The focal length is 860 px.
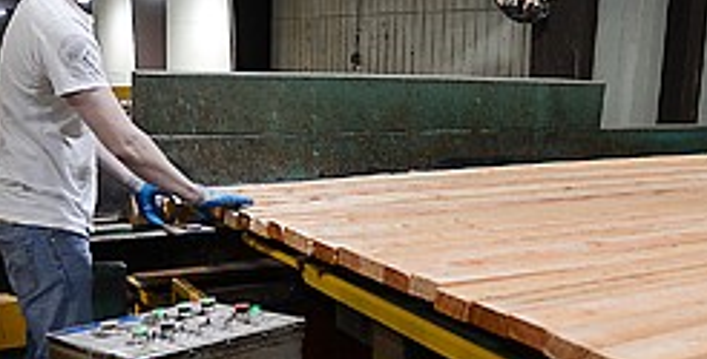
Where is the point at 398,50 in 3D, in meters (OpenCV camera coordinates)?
(0.57, -1.58, 10.82)

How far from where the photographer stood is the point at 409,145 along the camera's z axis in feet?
13.0

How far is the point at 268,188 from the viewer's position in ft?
9.52

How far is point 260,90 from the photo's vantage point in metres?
3.47

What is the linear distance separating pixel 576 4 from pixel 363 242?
213 inches

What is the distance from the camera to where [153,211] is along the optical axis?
2770mm

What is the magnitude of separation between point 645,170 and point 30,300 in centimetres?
239

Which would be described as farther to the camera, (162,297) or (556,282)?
(162,297)

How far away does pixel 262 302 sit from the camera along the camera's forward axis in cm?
299

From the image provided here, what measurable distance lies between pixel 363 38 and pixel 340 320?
9466mm

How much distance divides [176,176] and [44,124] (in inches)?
14.5

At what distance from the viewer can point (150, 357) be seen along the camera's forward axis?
1.75 metres

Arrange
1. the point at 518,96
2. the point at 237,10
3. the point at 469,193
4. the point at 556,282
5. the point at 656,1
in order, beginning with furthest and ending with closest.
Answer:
the point at 237,10, the point at 656,1, the point at 518,96, the point at 469,193, the point at 556,282

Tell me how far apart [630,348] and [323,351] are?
197 cm

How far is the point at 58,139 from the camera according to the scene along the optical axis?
2375mm

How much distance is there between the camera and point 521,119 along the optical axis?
14.5 feet

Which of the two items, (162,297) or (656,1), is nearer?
(162,297)

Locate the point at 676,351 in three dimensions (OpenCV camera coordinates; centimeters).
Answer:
(49, 26, 126)

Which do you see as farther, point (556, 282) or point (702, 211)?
point (702, 211)

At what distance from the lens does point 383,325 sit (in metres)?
2.02

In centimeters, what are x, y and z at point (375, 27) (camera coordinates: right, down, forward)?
(29, -193, 1122)

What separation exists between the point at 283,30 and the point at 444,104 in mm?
9129

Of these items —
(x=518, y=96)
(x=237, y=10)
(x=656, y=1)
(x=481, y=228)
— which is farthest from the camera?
(x=237, y=10)
